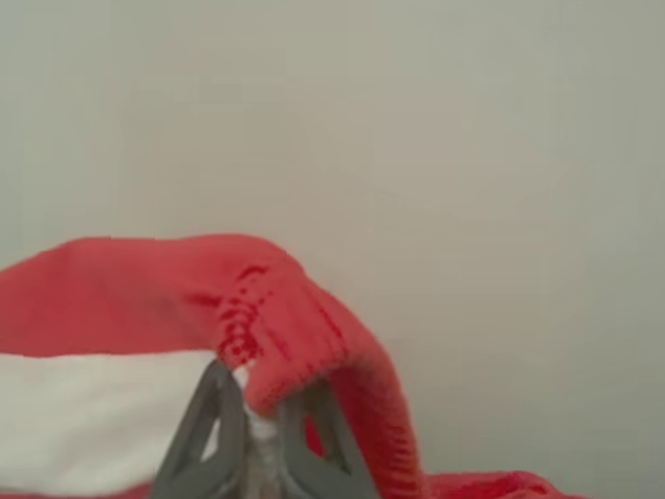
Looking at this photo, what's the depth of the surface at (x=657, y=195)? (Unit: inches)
11.5 inches
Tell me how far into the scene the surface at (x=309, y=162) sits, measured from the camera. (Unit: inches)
13.2 inches
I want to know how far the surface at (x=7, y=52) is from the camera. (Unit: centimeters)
36.2 centimeters
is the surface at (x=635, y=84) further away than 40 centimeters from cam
no
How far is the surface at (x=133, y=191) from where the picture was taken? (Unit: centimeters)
37.6 centimeters
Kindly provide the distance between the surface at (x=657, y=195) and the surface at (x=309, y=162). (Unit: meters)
0.154 meters
